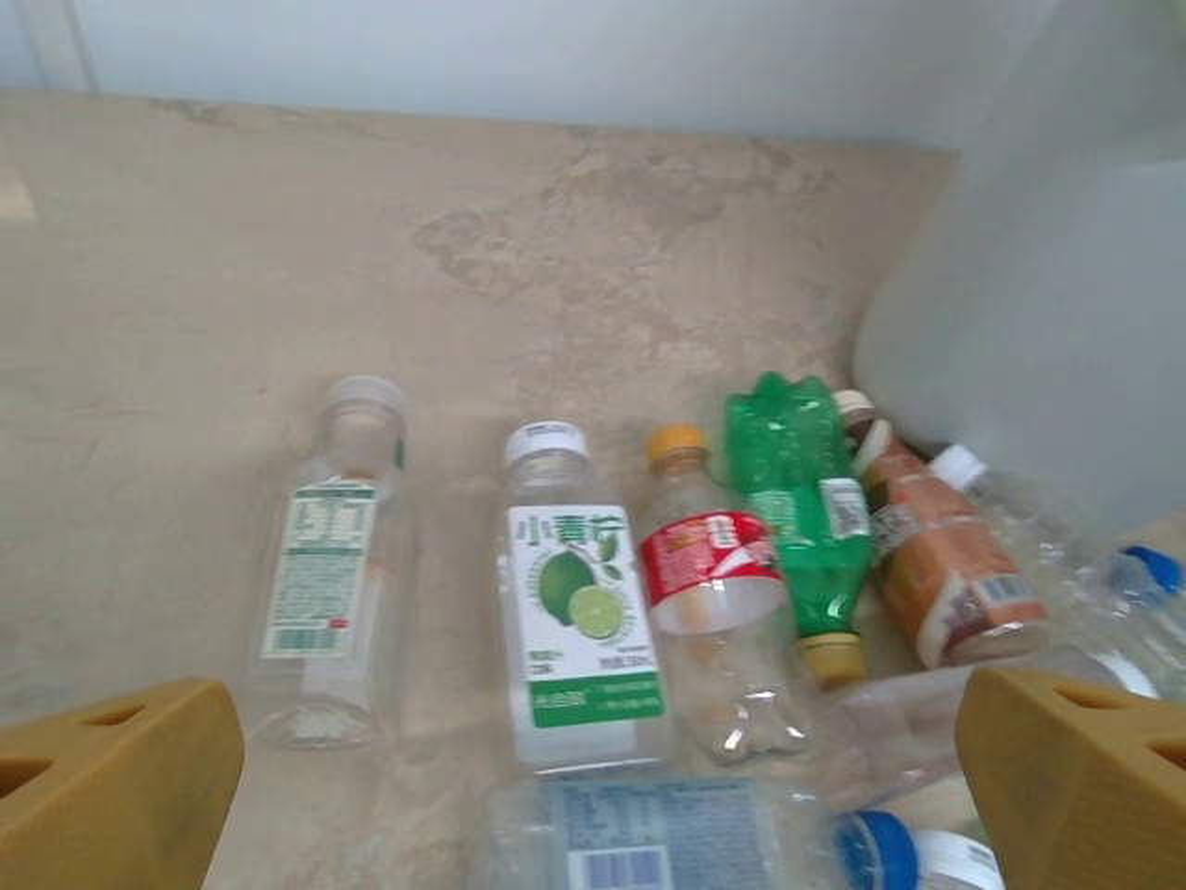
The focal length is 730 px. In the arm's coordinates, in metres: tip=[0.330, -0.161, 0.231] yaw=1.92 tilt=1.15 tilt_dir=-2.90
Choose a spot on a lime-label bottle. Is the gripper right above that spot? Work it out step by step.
Lime-label bottle: at (579, 622)
Spot straight below the gripper: below the image
Gap right in the image ≈ 0.039 m
Gap up in the image ≈ 0.094 m
Image right, in the arm's axes = (cos(yaw), sin(yaw)) = (cos(1.92), sin(1.92)) = (-0.342, 0.940)
Image up, in the arm's axes = (-sin(yaw), cos(yaw)) = (-0.940, -0.342)
Move = gap right × image right + gap up × image up = 0.039 × (-0.342, 0.940) + 0.094 × (-0.940, -0.342) = (-0.102, 0.005) m
New position = tip + move = (0.330, -0.161) + (-0.102, 0.005) = (0.228, -0.156) m
Distance to move = √((-0.102)² + 0.005²) = 0.102 m
Lined up (within 0.02 m)? 0.102 ≥ 0.02, so no
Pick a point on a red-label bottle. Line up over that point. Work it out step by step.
Red-label bottle: at (714, 594)
Spot straight below the gripper: below the image
Gap right in the image ≈ 0.091 m
Gap up in the image ≈ 0.106 m
Image right, in the arm's axes = (cos(yaw), sin(yaw)) = (cos(1.92), sin(1.92)) = (-0.342, 0.940)
Image up, in the arm's axes = (-sin(yaw), cos(yaw)) = (-0.940, -0.342)
Move = gap right × image right + gap up × image up = 0.091 × (-0.342, 0.940) + 0.106 × (-0.940, -0.342) = (-0.131, 0.049) m
New position = tip + move = (0.330, -0.161) + (-0.131, 0.049) = (0.199, -0.112) m
Distance to move = √((-0.131)² + 0.049²) = 0.140 m
Lined up to begin with (within 0.02 m)? 0.140 ≥ 0.02, so no
